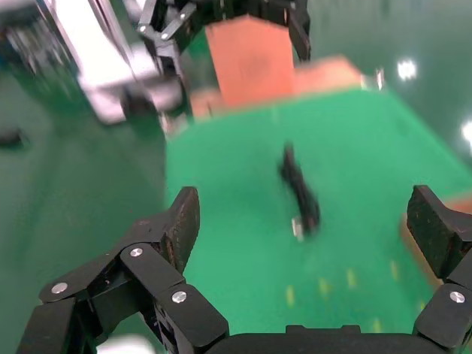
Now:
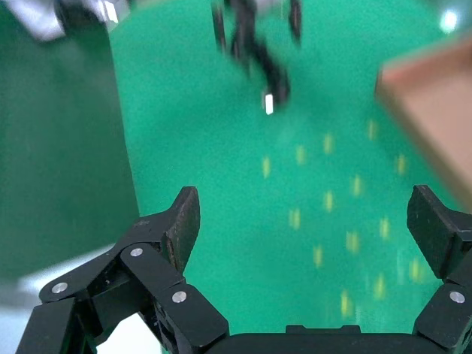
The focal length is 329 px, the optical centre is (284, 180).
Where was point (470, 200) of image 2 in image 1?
out of view
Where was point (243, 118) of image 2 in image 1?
[274, 242]
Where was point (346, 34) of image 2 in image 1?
[375, 170]
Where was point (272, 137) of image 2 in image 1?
[299, 265]
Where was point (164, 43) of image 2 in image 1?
[214, 160]
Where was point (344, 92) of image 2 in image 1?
[370, 229]
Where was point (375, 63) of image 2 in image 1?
[401, 202]
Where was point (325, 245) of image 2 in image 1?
out of view
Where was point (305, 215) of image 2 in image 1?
out of view
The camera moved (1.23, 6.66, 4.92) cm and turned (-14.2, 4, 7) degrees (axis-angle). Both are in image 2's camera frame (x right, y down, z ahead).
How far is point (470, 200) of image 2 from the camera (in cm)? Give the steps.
In image 1: out of view, so can't triangulate
Depth: about 39.8 cm
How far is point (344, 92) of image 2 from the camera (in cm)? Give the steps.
In image 1: (370, 229)
Lens distortion: small
Without the rotation = (370, 229) rotated by (14.2, -4, -7) degrees = (346, 138)
Disparity in y = 138 - 92 = 46 px
Pixels from centre = 138 - 180 = -42 px
Depth = (focal length * move down - pixels from centre * move ahead) / disparity = (329 * 6.66 - (-42) * 4.92) / 46 = (2191.14 - (-206.64)) / 46 = 2397.78 / 46 = 52.1 cm
